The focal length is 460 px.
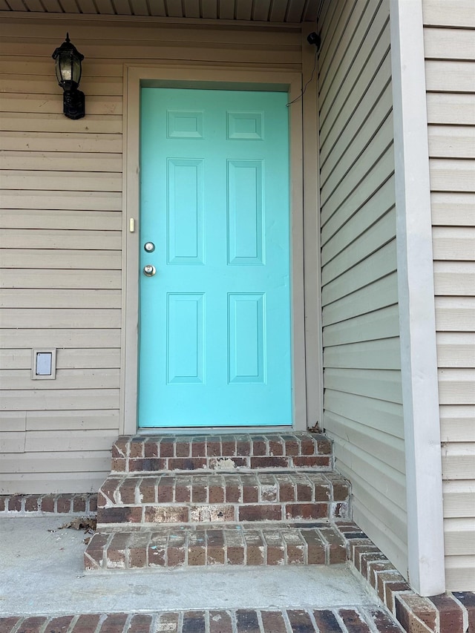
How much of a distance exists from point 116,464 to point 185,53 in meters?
2.27

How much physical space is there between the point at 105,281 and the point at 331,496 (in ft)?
5.20

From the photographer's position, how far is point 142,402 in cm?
252

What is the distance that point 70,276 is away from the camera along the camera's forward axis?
8.27 feet

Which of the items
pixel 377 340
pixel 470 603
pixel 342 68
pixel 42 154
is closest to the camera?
pixel 470 603

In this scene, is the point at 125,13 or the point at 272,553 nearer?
the point at 272,553

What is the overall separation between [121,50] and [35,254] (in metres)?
1.26

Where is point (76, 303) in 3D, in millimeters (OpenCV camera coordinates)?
(-877, -69, 2514)

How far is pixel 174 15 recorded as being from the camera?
2.61 metres

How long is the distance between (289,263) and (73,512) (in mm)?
1742

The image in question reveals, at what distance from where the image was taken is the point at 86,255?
2533mm

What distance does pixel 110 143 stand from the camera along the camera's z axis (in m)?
2.58

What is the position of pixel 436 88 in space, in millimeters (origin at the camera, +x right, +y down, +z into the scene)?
(647, -740, 1495)

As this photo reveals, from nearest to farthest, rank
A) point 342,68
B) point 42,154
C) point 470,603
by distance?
point 470,603
point 342,68
point 42,154

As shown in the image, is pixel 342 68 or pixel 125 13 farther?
pixel 125 13

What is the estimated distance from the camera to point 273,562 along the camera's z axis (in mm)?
1796

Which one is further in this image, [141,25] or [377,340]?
[141,25]

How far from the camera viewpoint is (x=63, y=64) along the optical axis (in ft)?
7.88

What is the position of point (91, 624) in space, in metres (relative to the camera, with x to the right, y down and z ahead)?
(-0.45, 0.95, 1.42)

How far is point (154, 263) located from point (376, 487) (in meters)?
1.61

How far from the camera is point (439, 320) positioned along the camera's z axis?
1450mm

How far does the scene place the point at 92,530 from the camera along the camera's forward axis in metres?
2.15

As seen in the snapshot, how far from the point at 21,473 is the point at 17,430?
0.22 metres
